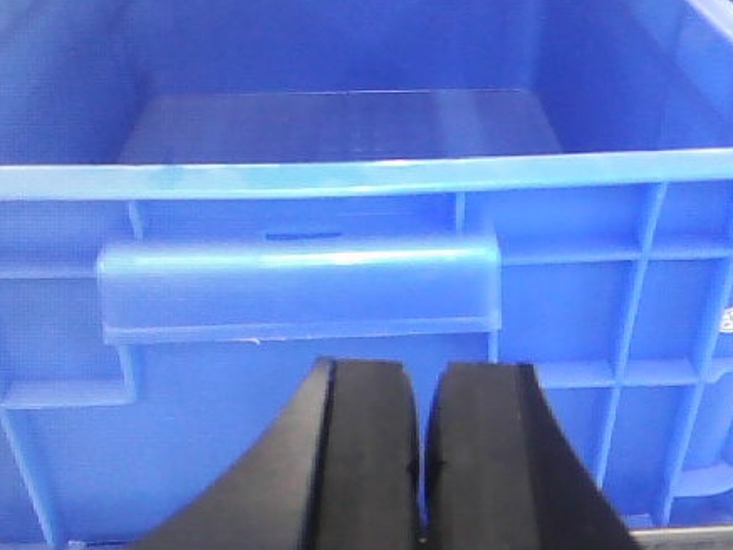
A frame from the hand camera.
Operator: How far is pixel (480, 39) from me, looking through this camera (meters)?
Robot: 0.604
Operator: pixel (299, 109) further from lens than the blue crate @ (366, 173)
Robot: yes
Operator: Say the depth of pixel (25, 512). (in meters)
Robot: 0.292
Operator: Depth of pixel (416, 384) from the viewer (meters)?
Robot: 0.267
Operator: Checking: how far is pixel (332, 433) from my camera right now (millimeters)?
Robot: 98
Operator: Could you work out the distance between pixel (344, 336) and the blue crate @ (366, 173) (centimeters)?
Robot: 4.8
